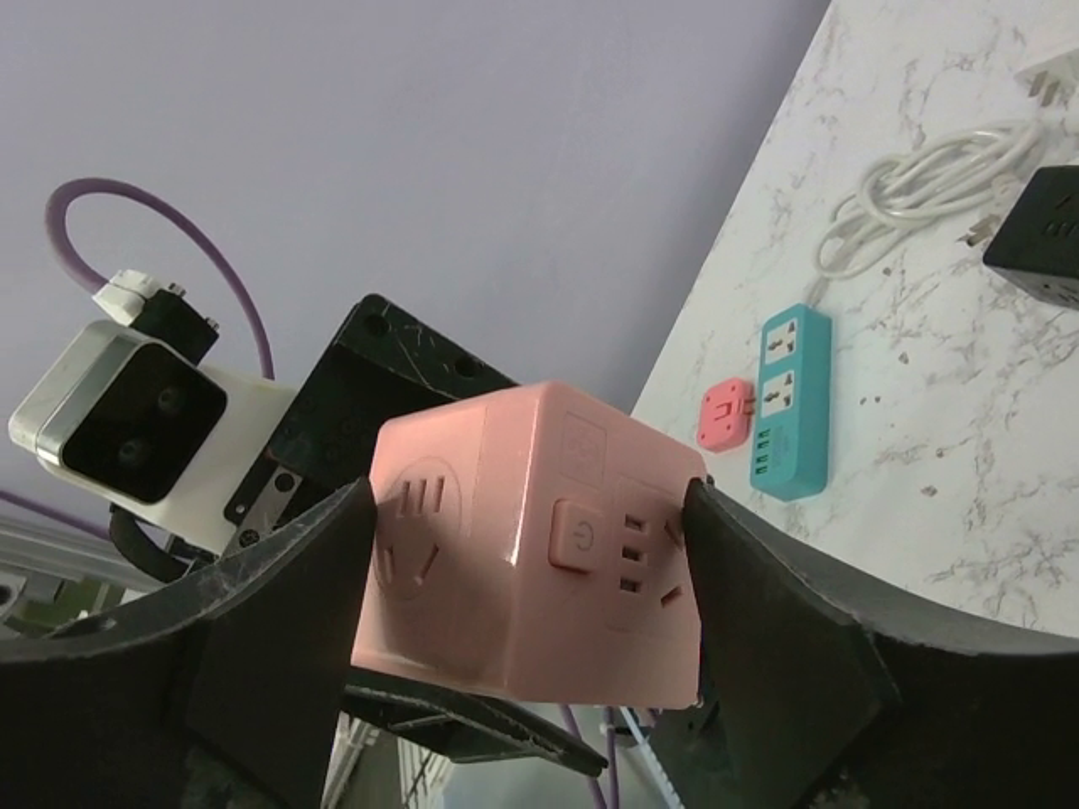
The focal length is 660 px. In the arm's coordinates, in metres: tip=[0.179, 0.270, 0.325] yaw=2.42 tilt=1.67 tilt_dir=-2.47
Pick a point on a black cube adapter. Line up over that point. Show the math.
Black cube adapter: pixel (1032, 251)
Spot straight below the gripper: (528, 497)
Gap right in the picture ≈ 0.095 m
Gap up in the picture ≈ 0.211 m
Picture right, in the arm's axes = (cos(yaw), sin(yaw)) = (cos(2.42), sin(2.42)) = (-0.751, 0.661)
Picture up, in the arm's axes = (-sin(yaw), cos(yaw)) = (-0.661, -0.751)
Move = gap right · picture right + gap up · picture up = 0.095 · (-0.751, 0.661) + 0.211 · (-0.661, -0.751) = (-0.211, -0.096) m
Goal = tip + move = (0.179, 0.270) + (-0.211, -0.096) = (-0.032, 0.174) m
Length of the move = √((-0.211)² + (-0.096)²) = 0.232 m
Already lined up (within 0.02 m)? 0.232 ≥ 0.02, so no
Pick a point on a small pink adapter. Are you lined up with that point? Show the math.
Small pink adapter: pixel (530, 577)
Spot straight below the gripper: (528, 497)
Gap right in the picture ≈ 0.009 m
Gap up in the picture ≈ -0.030 m
Picture right, in the arm's axes = (cos(yaw), sin(yaw)) = (cos(2.42), sin(2.42)) = (-0.751, 0.661)
Picture up, in the arm's axes = (-sin(yaw), cos(yaw)) = (-0.661, -0.751)
Move = gap right · picture right + gap up · picture up = 0.009 · (-0.751, 0.661) + (-0.030) · (-0.661, -0.751) = (0.013, 0.028) m
Goal = tip + move = (0.179, 0.270) + (0.013, 0.028) = (0.192, 0.298) m
Length of the move = √(0.013² + 0.028²) = 0.031 m
Lined up (within 0.02 m)? 0.031 ≥ 0.02, so no
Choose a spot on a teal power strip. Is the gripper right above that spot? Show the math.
Teal power strip: pixel (788, 471)
Spot straight below the gripper: (528, 497)
Gap right in the picture ≈ -0.107 m (as if seen from straight overhead; perspective puts the point's pixel right of the landing spot)
Gap up in the picture ≈ 0.247 m
Picture right, in the arm's axes = (cos(yaw), sin(yaw)) = (cos(2.42), sin(2.42)) = (-0.751, 0.661)
Picture up, in the arm's axes = (-sin(yaw), cos(yaw)) = (-0.661, -0.751)
Move = gap right · picture right + gap up · picture up = -0.107 · (-0.751, 0.661) + 0.247 · (-0.661, -0.751) = (-0.083, -0.256) m
Goal = tip + move = (0.179, 0.270) + (-0.083, -0.256) = (0.096, 0.014) m
Length of the move = √((-0.083)² + (-0.256)²) = 0.269 m
Lined up (within 0.02 m)? 0.269 ≥ 0.02, so no
